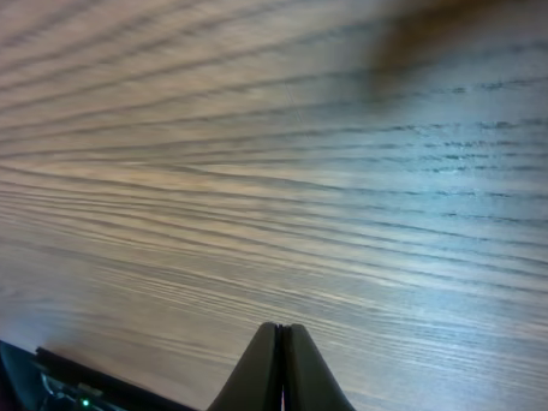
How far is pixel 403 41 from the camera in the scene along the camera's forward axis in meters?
0.084

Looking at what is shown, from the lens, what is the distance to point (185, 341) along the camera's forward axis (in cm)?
29.4

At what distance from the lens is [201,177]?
146 mm

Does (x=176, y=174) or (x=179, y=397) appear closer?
(x=176, y=174)

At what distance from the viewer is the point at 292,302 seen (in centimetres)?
18.5

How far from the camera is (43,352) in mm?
593

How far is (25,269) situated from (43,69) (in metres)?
0.249

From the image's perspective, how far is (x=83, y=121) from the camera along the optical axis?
0.151 metres

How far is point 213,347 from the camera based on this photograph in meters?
0.278

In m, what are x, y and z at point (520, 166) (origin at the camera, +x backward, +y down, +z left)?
(-0.093, -0.009, -0.060)

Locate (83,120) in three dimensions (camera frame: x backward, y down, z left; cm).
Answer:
(-15.0, -3.3, 7.3)

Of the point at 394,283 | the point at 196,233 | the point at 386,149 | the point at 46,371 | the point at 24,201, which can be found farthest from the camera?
the point at 46,371

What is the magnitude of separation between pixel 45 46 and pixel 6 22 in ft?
0.049

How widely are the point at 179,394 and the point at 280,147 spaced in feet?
1.340

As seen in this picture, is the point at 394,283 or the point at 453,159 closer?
the point at 453,159

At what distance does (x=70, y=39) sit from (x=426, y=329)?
16.7 cm

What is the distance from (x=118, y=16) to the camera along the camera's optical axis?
11.0 centimetres

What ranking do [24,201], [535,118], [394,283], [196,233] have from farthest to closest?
[24,201] → [196,233] → [394,283] → [535,118]

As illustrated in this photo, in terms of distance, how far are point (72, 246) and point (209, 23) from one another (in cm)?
19.9

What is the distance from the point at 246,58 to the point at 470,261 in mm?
91

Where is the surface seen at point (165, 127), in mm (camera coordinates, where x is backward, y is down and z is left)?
(-135, -27, 37)

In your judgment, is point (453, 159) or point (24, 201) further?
point (24, 201)

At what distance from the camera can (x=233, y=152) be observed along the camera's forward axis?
129 mm
